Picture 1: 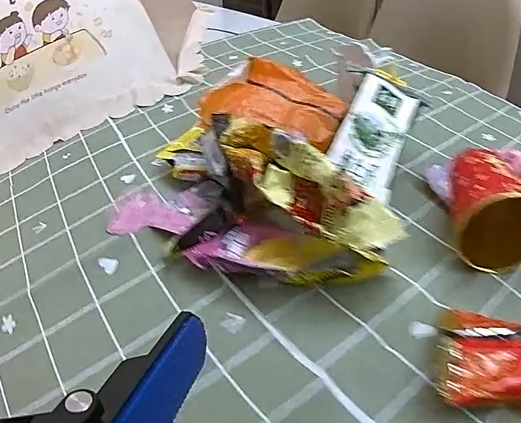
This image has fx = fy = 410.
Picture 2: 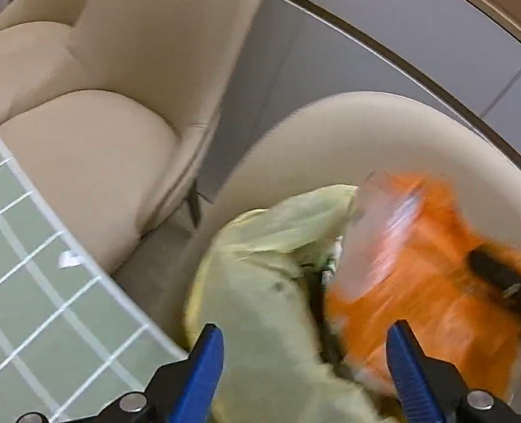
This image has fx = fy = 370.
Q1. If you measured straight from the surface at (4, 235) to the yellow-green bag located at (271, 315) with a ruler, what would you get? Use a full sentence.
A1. Going straight from the surface at (4, 235) to the yellow-green bag located at (271, 315) covers 20.9 cm.

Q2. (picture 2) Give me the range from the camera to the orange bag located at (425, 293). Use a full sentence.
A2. The orange bag located at (425, 293) is at a depth of 17.2 cm.

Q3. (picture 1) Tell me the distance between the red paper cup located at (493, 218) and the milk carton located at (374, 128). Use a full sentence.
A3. The distance from the red paper cup located at (493, 218) to the milk carton located at (374, 128) is 12.2 cm.

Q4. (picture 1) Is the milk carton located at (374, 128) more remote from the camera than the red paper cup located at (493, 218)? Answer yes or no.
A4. yes

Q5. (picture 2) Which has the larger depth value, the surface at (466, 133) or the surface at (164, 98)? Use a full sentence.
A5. Of the surface at (466, 133) and the surface at (164, 98), the one farther from the camera is the surface at (164, 98).

